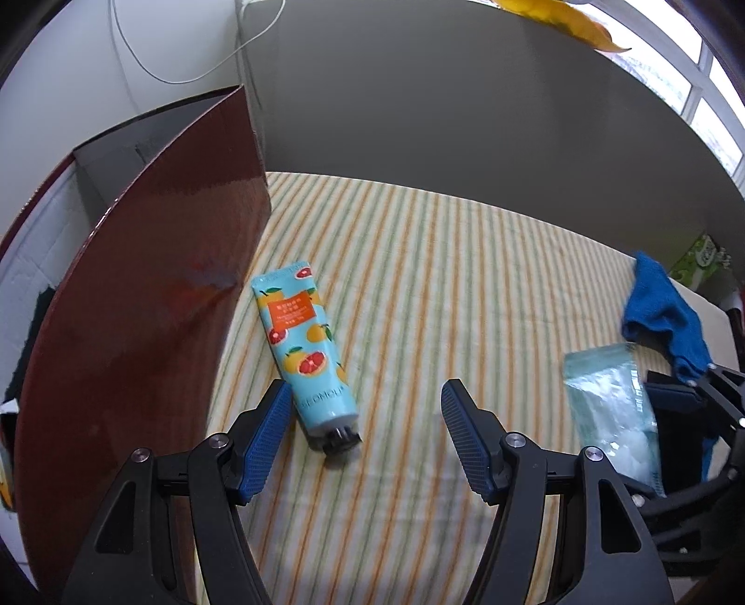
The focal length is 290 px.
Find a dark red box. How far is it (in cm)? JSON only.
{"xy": [139, 303], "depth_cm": 7.6}
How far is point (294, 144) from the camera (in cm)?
49.9
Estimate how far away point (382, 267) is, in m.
0.176
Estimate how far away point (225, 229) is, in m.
0.136
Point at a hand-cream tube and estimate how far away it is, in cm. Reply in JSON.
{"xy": [303, 344], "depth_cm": 13.3}
